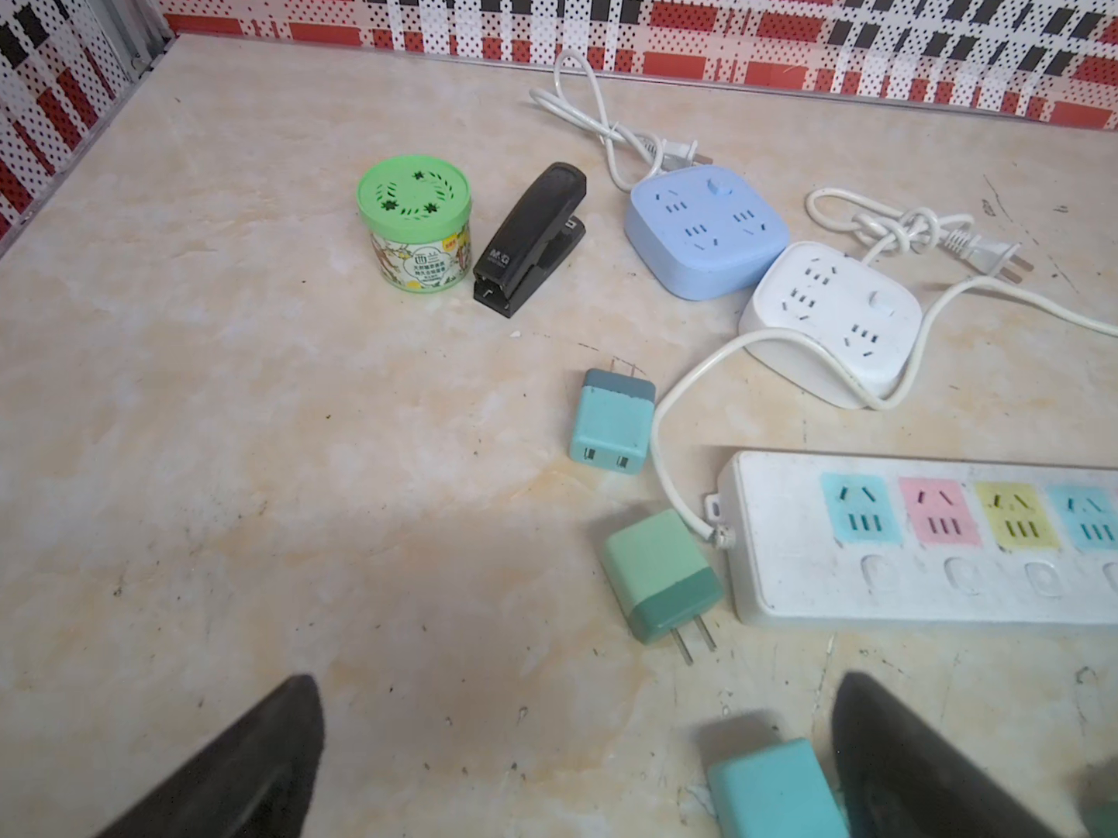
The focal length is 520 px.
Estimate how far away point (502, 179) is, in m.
0.419
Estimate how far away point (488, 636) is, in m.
0.242
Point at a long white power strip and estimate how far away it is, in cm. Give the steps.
Position in the image: (862, 539)
Endpoints: (1006, 622), (1008, 465)
Size in the image = √((1008 − 1006)² + (622 − 465)²) = 157 px
Physical size ≈ 8.2 cm
Depth = focal length × physical size / size in the image = 520 × 8.2 / 157 = 27.2 cm
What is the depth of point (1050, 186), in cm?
49.4
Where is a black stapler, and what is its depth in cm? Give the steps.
Position in the image: (542, 232)
Endpoints: (485, 304), (584, 174)
Size in the image = √((584 − 485)² + (304 − 174)²) = 163 px
Physical size ≈ 10.5 cm
Depth = focal length × physical size / size in the image = 520 × 10.5 / 163 = 33.5 cm
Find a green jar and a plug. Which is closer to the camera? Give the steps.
Green jar: at (412, 190), depth ≈ 32.3 cm
Plug: at (666, 584), depth ≈ 23.5 cm
Depths: 23.5 < 32.3
Closer: plug
